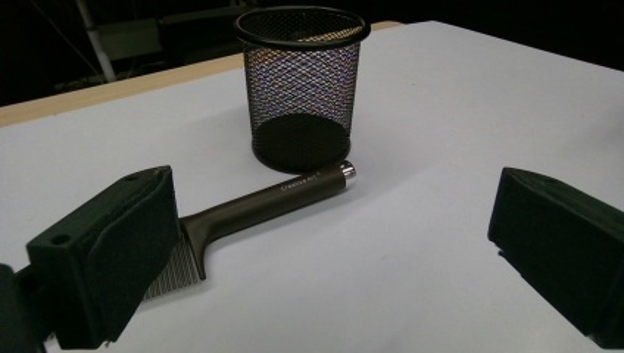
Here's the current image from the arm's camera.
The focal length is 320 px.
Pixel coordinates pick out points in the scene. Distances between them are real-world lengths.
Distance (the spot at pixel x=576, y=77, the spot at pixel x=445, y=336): 42.0 centimeters.
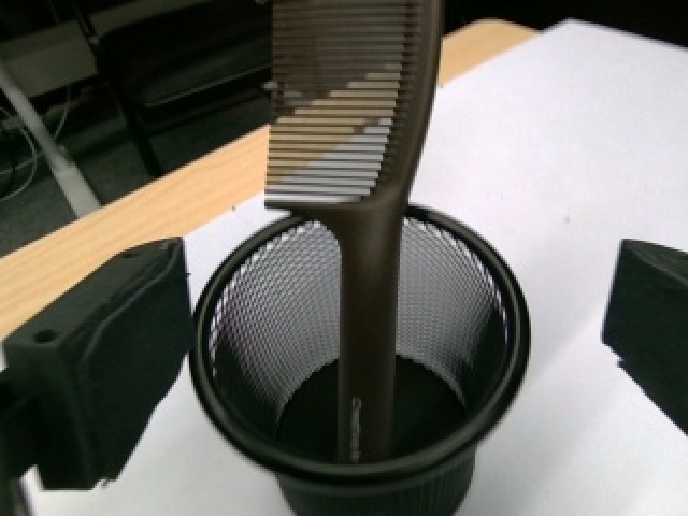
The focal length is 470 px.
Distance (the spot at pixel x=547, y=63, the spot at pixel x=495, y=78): 5.5 centimeters.
